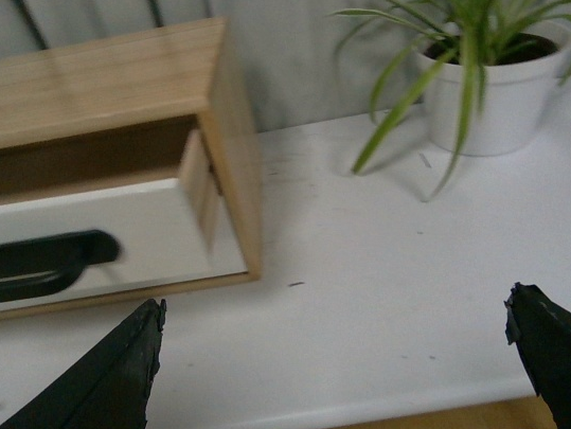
Of the surface at (245, 424) and the surface at (471, 79), is the latter farther from the camera? Reply YES or NO.

YES

Tell me whether the surface at (185, 235) is closer to the camera than the surface at (388, 177). Reply YES or NO.

YES

Answer this for the image: the surface at (354, 173) closer to the camera than the surface at (478, 97)? Reply YES or NO.

NO

What's the depth of the surface at (423, 87) in this frame?

Close to 0.525 m.

